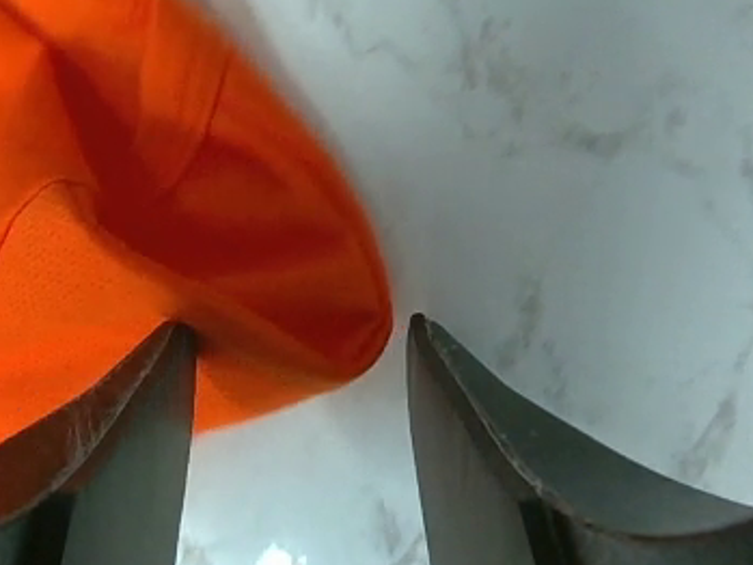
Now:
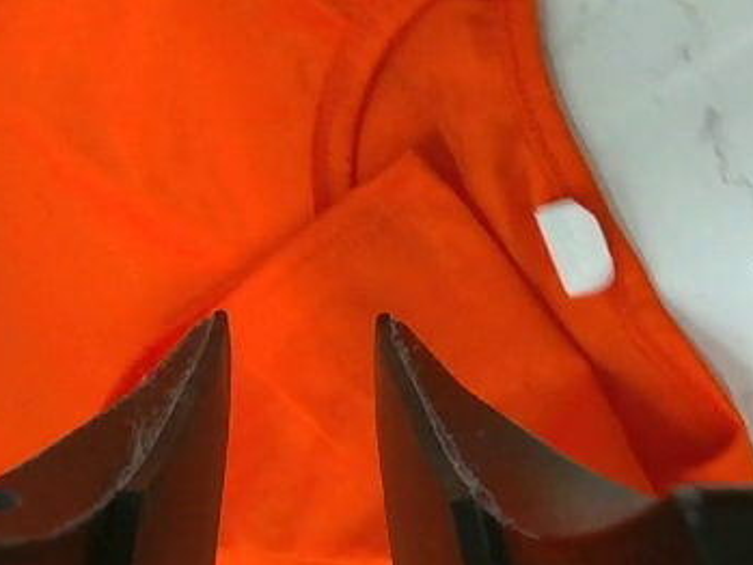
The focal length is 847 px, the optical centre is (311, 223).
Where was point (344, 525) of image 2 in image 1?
out of view
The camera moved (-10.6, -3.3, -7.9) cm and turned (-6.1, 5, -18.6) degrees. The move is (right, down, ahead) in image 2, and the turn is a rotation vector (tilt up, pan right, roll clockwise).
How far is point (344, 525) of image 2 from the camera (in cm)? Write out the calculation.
Same point in image 1: out of view, so can't triangulate
Estimated depth ~ 27.3 cm
